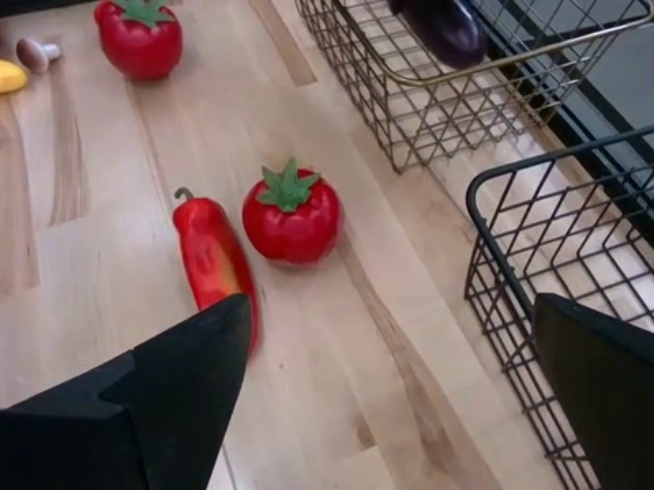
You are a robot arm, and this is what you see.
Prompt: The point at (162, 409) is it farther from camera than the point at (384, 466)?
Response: no

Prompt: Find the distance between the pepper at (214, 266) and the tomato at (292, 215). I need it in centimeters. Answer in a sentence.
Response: Between the pepper at (214, 266) and the tomato at (292, 215), the distance is 6.3 centimeters.

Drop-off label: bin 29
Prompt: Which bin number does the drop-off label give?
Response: Bin 29

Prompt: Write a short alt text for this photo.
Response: A gripper reaches over a wooden surface with vegetables and wire baskets on it.

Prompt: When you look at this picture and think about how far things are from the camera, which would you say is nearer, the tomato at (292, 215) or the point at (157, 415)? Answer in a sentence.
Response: Out of the tomato at (292, 215) and the point at (157, 415), closest to the camera is the point at (157, 415).

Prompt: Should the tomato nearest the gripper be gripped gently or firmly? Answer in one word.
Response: Gently

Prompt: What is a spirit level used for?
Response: It is used to check whether a surface is level or upright.

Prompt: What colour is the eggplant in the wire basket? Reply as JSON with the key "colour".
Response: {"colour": "dark purple"}

